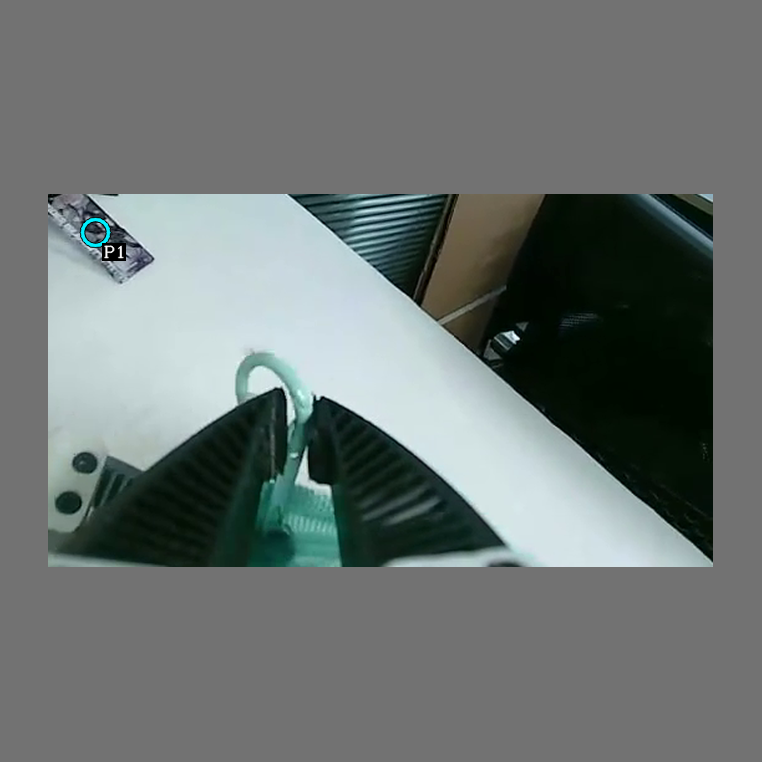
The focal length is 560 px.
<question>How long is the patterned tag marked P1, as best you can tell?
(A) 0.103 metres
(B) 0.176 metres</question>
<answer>A</answer>
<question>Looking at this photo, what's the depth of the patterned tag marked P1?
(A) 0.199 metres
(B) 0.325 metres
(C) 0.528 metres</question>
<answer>C</answer>
